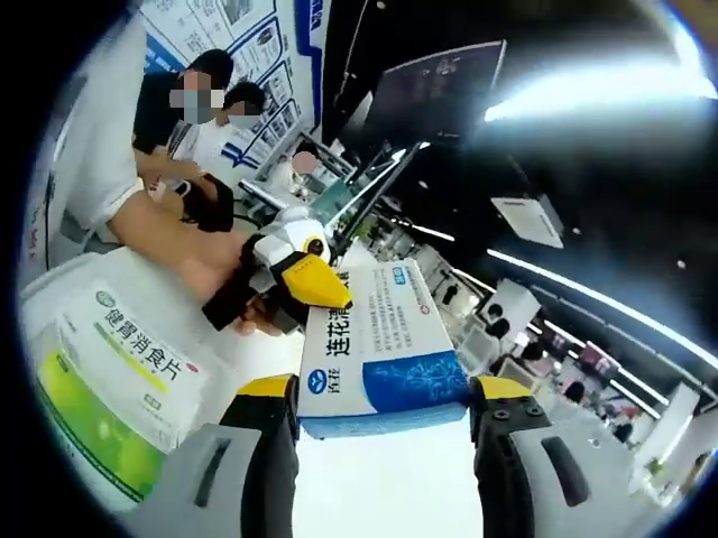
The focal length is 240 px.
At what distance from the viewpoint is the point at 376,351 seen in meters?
0.113

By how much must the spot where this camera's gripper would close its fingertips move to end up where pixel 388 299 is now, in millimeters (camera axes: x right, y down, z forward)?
(-8, -40, 16)

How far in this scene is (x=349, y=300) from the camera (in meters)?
0.143

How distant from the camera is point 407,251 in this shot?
5160mm

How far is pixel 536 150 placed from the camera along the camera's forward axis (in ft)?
6.271

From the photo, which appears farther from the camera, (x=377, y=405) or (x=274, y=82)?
(x=274, y=82)

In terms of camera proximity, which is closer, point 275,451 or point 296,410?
point 275,451

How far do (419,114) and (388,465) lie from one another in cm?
82.2

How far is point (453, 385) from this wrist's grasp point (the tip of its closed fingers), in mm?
40

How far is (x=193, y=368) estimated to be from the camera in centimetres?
16.3

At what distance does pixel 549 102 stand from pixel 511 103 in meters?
0.377

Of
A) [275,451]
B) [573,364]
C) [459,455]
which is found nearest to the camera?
[275,451]

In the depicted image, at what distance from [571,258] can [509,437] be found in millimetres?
4050

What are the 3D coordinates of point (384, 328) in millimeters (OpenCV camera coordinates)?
(1, 29, 125)

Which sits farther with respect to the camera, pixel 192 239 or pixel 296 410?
pixel 192 239

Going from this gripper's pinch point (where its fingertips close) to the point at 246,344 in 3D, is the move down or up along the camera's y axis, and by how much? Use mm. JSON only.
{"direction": "down", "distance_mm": 34}

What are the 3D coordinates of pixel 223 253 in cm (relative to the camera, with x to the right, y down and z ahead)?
(-15.1, -1.9, 18.9)

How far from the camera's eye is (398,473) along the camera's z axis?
210 millimetres

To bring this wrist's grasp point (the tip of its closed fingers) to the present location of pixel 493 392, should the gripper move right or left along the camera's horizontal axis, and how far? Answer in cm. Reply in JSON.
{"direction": "right", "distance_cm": 3.5}

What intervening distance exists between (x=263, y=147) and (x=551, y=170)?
150.79 inches

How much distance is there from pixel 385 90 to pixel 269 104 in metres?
2.349

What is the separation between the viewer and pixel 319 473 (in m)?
0.157

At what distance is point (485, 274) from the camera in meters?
4.886

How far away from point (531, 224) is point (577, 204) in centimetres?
85.5

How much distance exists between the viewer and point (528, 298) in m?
4.253

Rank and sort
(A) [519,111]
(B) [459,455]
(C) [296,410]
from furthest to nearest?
(A) [519,111], (B) [459,455], (C) [296,410]

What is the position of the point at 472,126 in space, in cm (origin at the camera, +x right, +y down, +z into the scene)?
(21.4, -35.1, 45.9)
